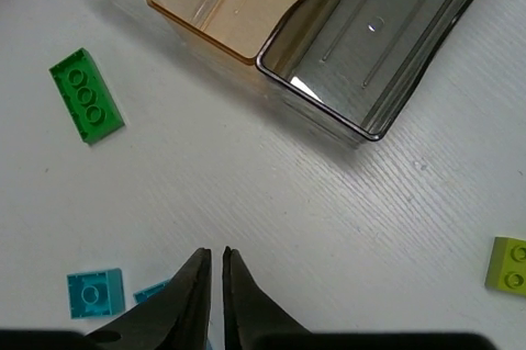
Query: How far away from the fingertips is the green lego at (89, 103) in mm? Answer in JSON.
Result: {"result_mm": 219}
